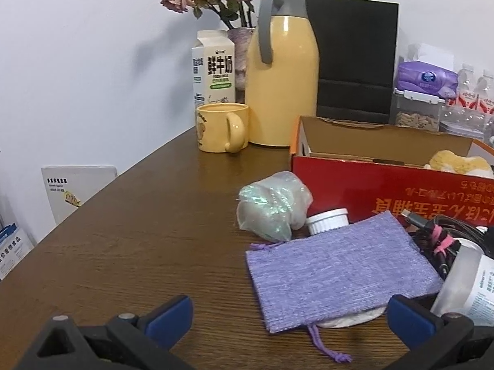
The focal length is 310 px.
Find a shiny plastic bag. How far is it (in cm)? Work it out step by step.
Position in the image: (273, 206)
Edge pixels: (240, 191), (305, 216)
Size in pixels = √((305 - 240)² + (216 - 191)²) = 70 px
Real size ≈ 6.3 cm
Distance from the camera = focal length · real size / size in pixels = 310 · 6.3 / 70 = 27.9 cm
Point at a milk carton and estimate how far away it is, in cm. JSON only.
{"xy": [214, 84], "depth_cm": 58.0}
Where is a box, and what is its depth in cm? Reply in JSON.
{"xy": [366, 169], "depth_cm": 28.6}
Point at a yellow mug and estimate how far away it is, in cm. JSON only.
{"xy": [223, 125], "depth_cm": 49.0}
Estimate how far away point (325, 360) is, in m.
0.18
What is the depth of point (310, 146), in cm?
50.5
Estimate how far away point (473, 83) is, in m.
0.65
